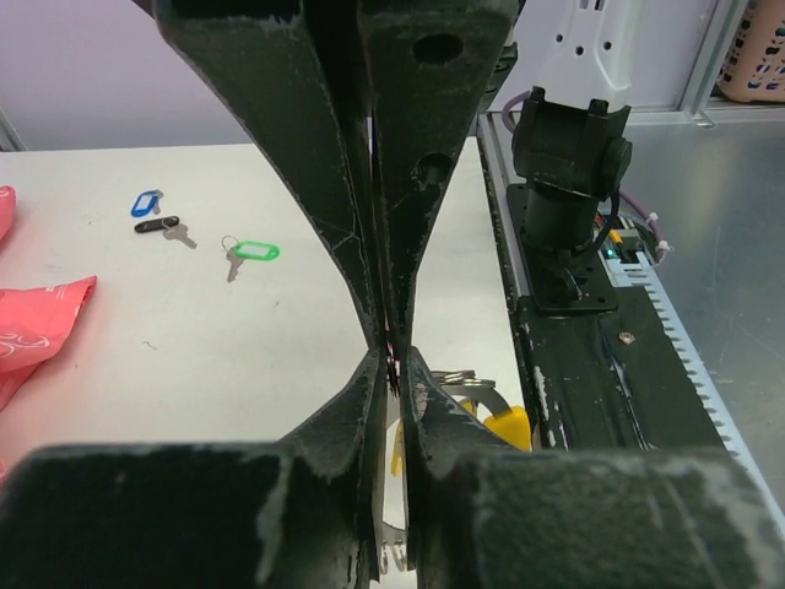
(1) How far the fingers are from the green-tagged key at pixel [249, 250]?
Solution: Close to 0.380 m.
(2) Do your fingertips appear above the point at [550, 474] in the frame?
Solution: Yes.
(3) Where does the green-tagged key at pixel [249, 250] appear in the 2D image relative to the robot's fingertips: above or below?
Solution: In the 2D image, the green-tagged key at pixel [249, 250] is above the robot's fingertips.
